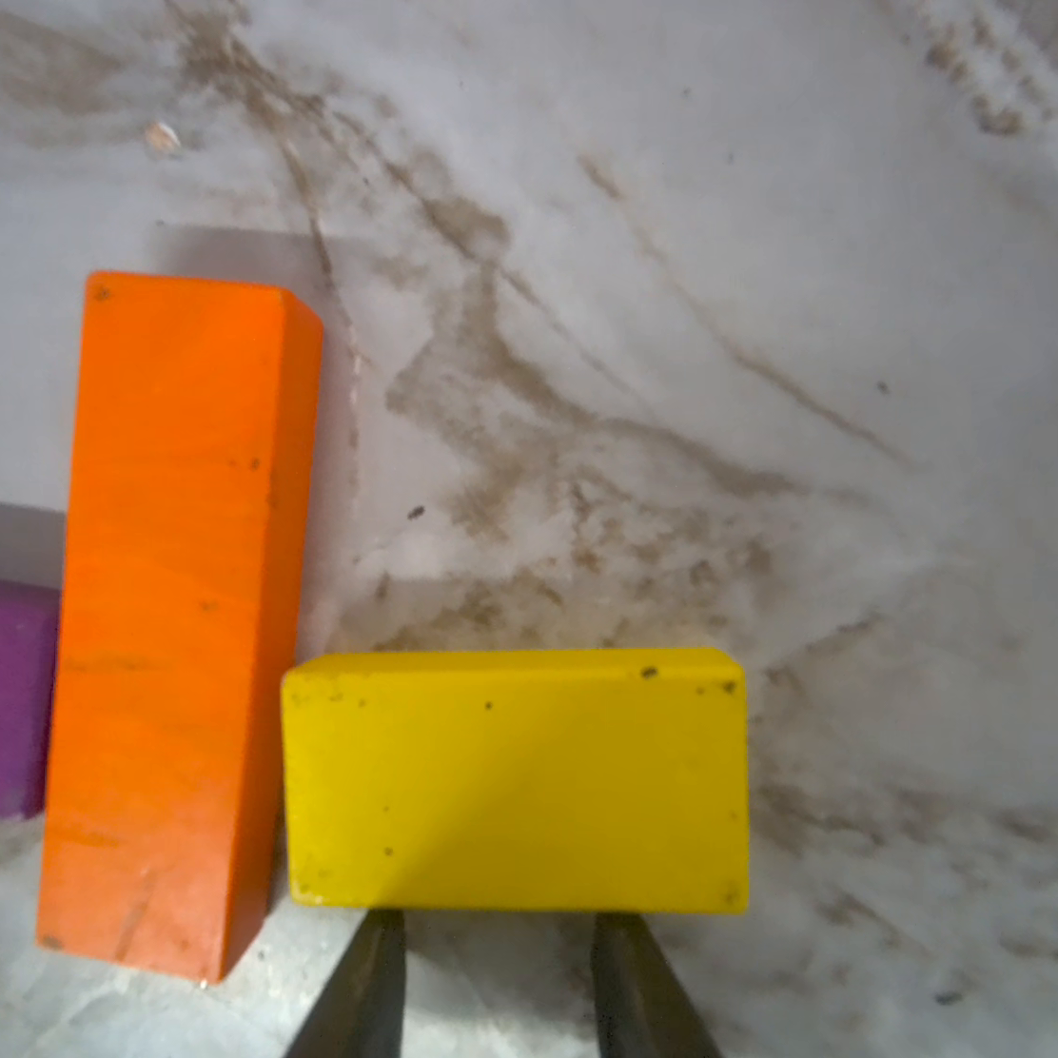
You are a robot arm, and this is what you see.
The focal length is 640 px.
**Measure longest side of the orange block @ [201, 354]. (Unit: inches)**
approximately 3.4 inches

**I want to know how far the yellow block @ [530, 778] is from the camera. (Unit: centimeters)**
approximately 8.2 centimeters

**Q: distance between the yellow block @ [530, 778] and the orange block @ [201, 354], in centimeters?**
approximately 6.7 centimeters

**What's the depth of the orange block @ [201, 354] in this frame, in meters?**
approximately 0.084 meters

